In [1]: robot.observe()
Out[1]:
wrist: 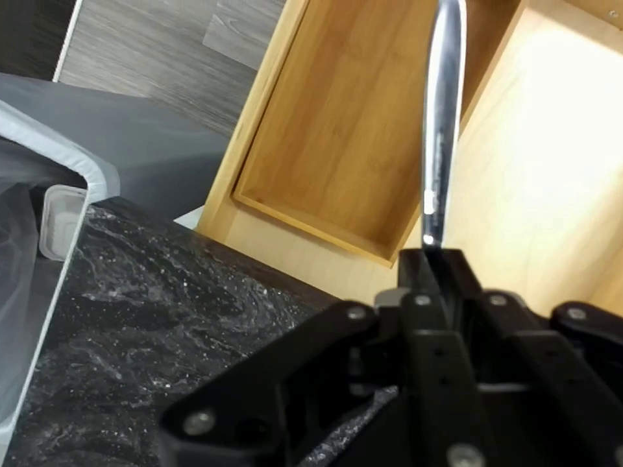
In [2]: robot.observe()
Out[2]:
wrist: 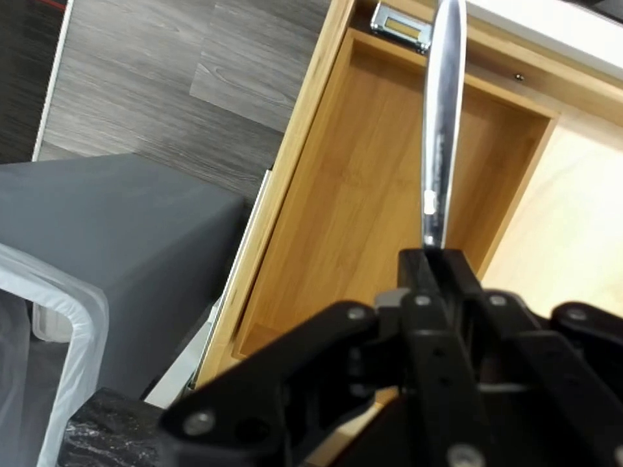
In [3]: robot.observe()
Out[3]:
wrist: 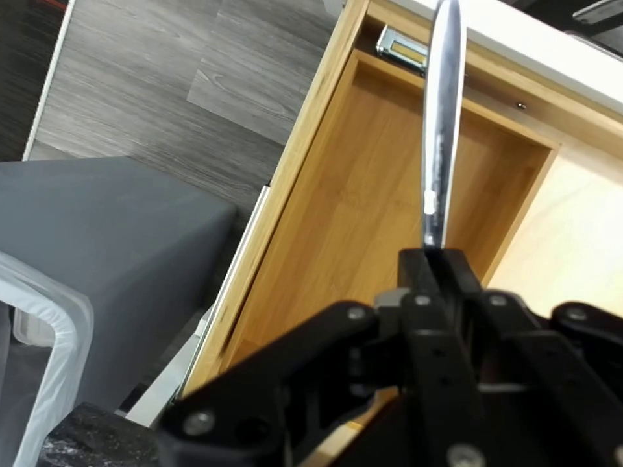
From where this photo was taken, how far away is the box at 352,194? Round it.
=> Around 0.38 meters.
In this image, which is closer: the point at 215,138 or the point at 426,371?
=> The point at 426,371 is nearer the lens.
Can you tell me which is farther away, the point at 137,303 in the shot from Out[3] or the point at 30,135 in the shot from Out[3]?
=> My answer is the point at 30,135 in the shot from Out[3].
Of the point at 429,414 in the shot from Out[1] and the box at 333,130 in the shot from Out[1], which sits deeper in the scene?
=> That would be the box at 333,130 in the shot from Out[1].
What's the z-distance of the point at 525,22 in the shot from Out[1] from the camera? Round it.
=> Depth: 0.41 meters.
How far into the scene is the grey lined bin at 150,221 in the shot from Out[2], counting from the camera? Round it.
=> Its depth is about 0.77 meters.
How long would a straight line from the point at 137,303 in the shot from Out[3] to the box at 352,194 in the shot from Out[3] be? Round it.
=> Approximately 0.40 meters.
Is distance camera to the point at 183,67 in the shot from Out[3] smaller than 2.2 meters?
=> Yes.
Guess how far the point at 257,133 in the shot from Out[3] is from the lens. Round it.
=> Somewhere near 1.12 meters.
